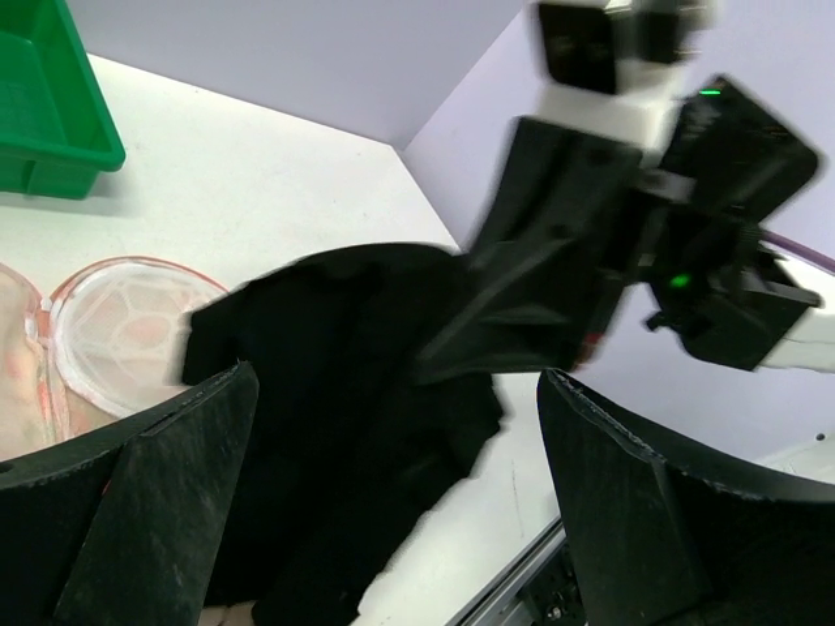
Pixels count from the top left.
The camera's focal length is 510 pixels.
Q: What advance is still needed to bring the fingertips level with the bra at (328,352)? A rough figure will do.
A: 2 centimeters.
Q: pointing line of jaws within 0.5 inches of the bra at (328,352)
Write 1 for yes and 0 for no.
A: 0
